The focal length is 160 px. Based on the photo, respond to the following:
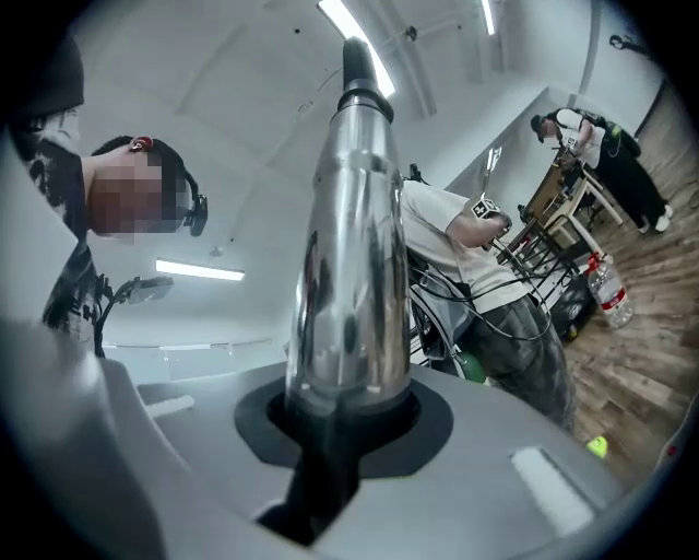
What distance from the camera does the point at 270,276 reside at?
351.0 centimetres

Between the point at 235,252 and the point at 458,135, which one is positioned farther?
the point at 235,252

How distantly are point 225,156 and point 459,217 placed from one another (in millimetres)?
2740

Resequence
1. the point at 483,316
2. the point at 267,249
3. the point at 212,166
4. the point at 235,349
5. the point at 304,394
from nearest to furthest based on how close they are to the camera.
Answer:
the point at 304,394 → the point at 483,316 → the point at 212,166 → the point at 235,349 → the point at 267,249

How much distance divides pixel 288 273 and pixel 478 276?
3.785 m

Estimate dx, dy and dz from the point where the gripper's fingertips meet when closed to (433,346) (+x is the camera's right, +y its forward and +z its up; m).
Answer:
(0.282, 0.378, -0.188)

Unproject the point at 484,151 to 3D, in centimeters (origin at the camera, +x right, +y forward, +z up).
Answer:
(206.5, 174.7, 187.2)

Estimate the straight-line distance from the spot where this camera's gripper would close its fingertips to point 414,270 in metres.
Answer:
0.471

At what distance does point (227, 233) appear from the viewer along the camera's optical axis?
7.916ft

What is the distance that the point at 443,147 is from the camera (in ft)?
6.855

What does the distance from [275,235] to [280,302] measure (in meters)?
1.545

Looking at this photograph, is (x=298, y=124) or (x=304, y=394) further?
(x=298, y=124)

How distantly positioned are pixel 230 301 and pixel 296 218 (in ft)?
6.683

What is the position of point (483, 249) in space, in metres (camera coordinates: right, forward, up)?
(0.458, 0.472, 0.080)

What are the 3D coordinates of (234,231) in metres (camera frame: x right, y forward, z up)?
(-2.003, 2.462, 0.726)

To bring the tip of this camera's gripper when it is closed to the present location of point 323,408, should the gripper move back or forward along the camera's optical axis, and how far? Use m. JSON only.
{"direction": "back", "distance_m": 0.051}

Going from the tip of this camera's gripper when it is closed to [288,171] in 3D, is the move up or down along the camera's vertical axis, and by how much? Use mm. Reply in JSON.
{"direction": "up", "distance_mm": 1693}

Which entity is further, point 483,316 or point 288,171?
point 288,171

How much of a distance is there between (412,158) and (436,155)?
405mm

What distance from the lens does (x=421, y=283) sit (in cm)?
50.5

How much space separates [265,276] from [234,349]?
168.8 cm

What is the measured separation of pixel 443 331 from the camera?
440mm

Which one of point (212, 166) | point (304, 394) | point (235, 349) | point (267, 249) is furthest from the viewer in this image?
point (267, 249)

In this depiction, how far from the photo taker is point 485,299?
425 mm

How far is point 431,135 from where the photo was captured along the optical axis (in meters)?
2.186

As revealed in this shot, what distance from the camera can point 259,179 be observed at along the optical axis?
214.4cm

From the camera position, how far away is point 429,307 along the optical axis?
0.473 meters
